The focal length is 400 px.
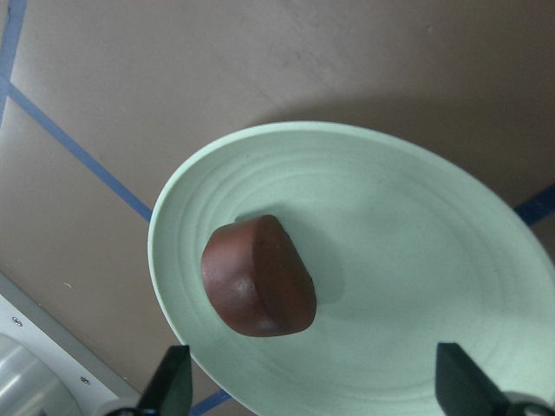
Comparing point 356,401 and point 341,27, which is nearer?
point 341,27

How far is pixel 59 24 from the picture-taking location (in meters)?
0.20

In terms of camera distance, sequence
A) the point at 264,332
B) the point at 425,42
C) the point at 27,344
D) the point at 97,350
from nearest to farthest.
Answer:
the point at 425,42
the point at 264,332
the point at 97,350
the point at 27,344

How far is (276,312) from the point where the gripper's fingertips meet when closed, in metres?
0.03

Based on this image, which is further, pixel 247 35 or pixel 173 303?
pixel 173 303

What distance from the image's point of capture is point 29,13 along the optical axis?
7.99 inches

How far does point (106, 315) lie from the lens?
31.2cm

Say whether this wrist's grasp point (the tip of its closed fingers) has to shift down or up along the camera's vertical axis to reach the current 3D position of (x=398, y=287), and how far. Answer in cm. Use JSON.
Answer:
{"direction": "up", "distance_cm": 2.0}

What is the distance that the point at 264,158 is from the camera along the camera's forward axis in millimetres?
182

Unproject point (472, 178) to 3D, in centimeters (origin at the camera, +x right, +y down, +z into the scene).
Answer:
(6.3, -1.0, 13.3)

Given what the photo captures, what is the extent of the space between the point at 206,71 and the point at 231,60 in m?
0.01

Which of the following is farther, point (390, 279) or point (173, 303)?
point (173, 303)

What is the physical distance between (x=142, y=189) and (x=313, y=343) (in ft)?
0.44

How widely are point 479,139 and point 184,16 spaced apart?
0.429 ft

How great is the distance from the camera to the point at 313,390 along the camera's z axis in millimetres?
244

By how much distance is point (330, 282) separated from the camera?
0.21 m

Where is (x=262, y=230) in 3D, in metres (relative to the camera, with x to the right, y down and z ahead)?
(-0.009, 0.010, 0.183)

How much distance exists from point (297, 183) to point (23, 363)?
0.35 meters

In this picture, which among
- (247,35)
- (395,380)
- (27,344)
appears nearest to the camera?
(247,35)

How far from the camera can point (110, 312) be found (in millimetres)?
307

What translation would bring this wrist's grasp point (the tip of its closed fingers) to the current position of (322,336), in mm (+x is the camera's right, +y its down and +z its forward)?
(11, 15, 66)

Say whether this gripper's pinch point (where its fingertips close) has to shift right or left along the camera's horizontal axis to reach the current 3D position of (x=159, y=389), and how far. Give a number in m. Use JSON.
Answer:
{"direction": "left", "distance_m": 0.047}

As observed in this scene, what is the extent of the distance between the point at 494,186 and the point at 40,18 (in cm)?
22.7

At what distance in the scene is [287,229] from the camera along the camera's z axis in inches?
7.88

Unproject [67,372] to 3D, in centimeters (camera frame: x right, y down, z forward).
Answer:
(-19.4, 15.0, 36.2)

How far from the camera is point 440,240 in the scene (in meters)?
0.17

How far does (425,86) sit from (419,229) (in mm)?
60
